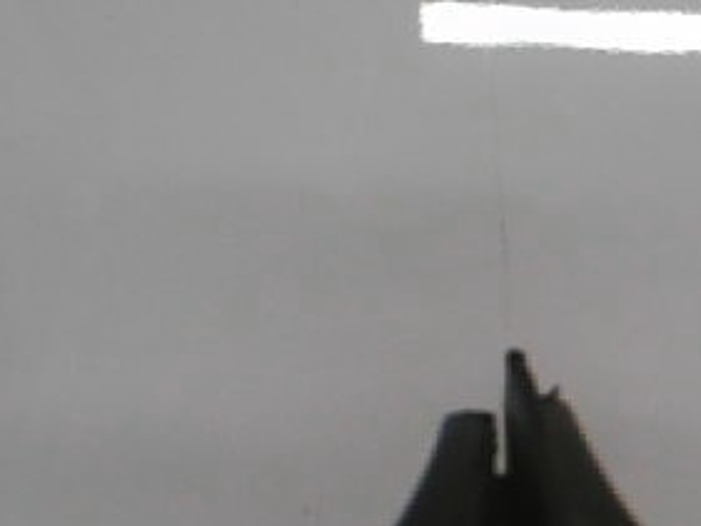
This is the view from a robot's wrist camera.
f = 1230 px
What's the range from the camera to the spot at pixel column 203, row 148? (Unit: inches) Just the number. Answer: 12.1
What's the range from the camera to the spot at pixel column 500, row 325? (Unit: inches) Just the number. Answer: 11.5
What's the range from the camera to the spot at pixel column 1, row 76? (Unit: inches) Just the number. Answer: 12.4
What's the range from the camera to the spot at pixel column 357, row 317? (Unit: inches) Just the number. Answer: 11.7
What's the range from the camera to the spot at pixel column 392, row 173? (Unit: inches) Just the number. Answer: 11.7
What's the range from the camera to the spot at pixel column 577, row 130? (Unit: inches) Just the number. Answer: 11.5
